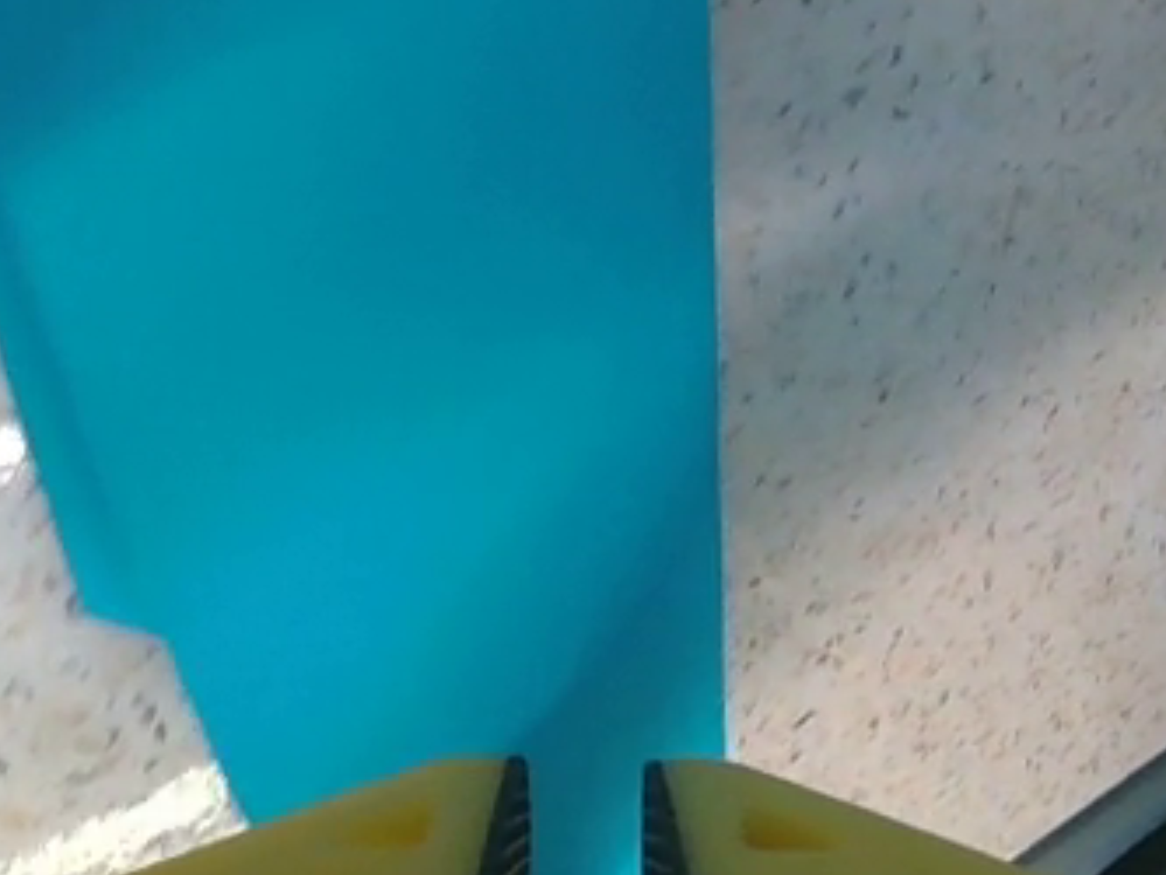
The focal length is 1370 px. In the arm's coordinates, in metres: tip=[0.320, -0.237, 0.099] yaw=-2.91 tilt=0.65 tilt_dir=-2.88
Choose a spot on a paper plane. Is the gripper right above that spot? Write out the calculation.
Paper plane: at (358, 152)
Spot straight below the gripper: (142, 371)
Gap right in the picture ≈ 0.028 m
Gap up in the picture ≈ 0.020 m
Picture right, in the arm's axes = (cos(yaw), sin(yaw)) = (cos(-2.91), sin(-2.91)) = (-0.973, -0.230)
Picture up, in the arm's axes = (-sin(yaw), cos(yaw)) = (0.230, -0.973)
Move = gap right × picture right + gap up × picture up = 0.028 × (-0.973, -0.230) + 0.020 × (0.230, -0.973) = (-0.023, -0.026) m
Goal = tip + move = (0.320, -0.237) + (-0.023, -0.026) = (0.297, -0.263) m
Length of the move = √((-0.023)² + (-0.026)²) = 0.035 m
Lined up (within 0.02 m)? 0.035 ≥ 0.02, so no
